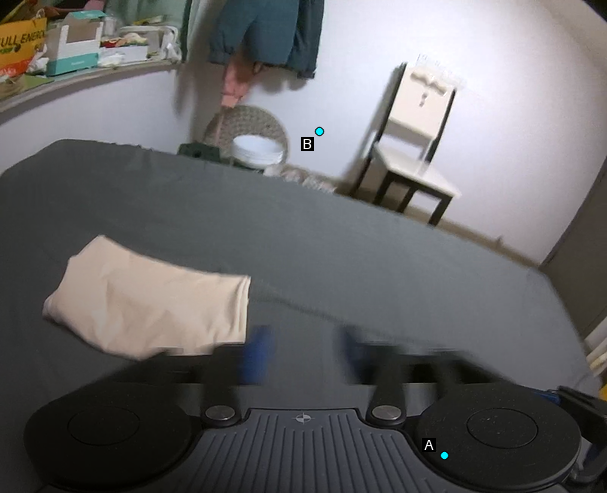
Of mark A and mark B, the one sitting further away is mark B.
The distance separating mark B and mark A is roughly one hundred sixty-three centimetres.
